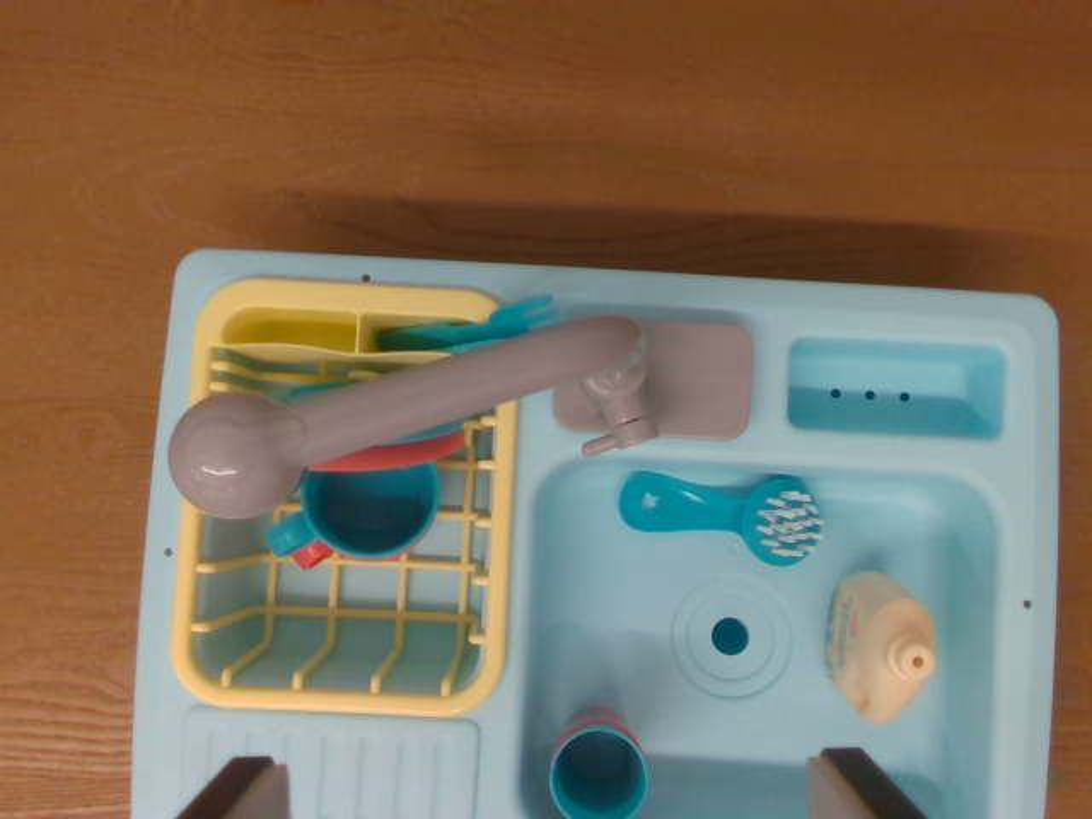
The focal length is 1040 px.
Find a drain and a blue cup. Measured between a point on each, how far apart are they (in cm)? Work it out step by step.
Drain: at (729, 630), depth ≈ 51.0 cm
Blue cup: at (369, 516), depth ≈ 47.4 cm
Difference in the image plane ≈ 18.0 cm
Depth difference = 51.0 - 47.4 = 3.6 cm
Distance = sqrt(difference in the image plane^2 + depth difference^2) = sqrt(18.0^2 + 3.6^2) = 18.4 cm
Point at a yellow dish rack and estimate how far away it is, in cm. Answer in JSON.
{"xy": [403, 635], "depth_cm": 50.1}
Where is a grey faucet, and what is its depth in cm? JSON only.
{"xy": [244, 447], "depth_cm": 25.9}
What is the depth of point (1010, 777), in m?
0.443
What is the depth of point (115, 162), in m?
0.566
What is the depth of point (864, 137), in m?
0.554
